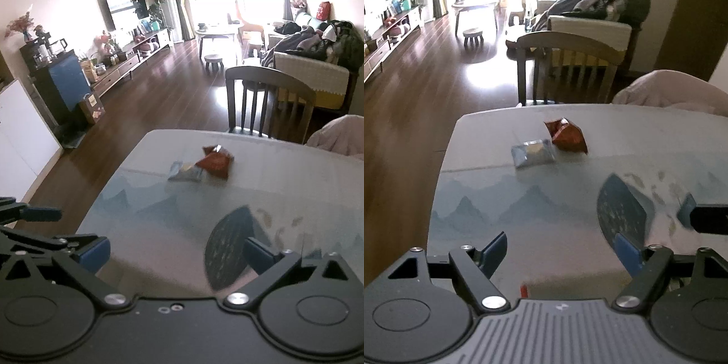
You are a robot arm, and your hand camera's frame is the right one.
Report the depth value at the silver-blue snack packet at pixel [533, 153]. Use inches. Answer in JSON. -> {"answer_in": 18.0}
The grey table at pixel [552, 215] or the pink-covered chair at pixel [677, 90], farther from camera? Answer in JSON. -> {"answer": "pink-covered chair"}
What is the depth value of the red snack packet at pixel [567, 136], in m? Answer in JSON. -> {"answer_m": 0.445}
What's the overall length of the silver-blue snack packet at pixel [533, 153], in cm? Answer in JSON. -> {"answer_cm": 8.7}
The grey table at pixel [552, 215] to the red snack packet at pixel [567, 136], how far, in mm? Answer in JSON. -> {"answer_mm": 157}
